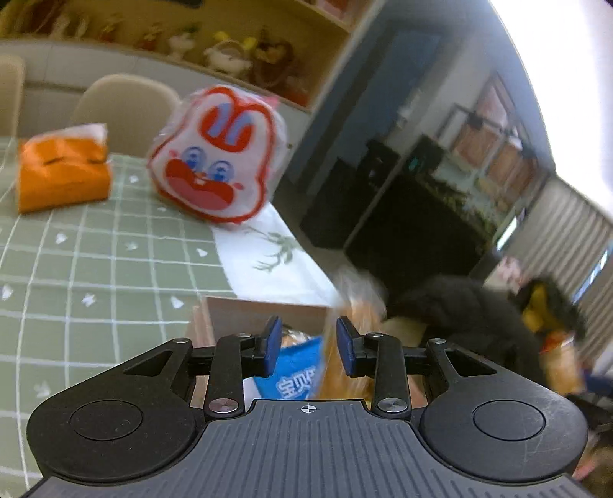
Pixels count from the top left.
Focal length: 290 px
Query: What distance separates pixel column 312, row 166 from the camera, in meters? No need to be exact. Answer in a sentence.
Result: The estimated depth of pixel column 312, row 166 from the camera is 3.08 meters.
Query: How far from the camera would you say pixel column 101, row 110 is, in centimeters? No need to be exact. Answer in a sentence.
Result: Relative to the camera, pixel column 101, row 110 sits at a depth of 65 centimeters.
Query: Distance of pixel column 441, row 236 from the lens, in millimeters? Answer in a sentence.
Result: Relative to the camera, pixel column 441, row 236 sits at a depth of 1823 millimeters.
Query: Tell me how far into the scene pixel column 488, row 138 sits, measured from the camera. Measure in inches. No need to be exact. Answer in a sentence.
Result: In this image, the depth of pixel column 488, row 138 is roughly 93 inches.
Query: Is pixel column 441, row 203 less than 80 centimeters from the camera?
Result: No
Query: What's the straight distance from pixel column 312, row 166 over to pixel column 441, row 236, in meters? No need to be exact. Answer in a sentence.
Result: Pixel column 312, row 166 and pixel column 441, row 236 sit about 1.75 meters from each other.
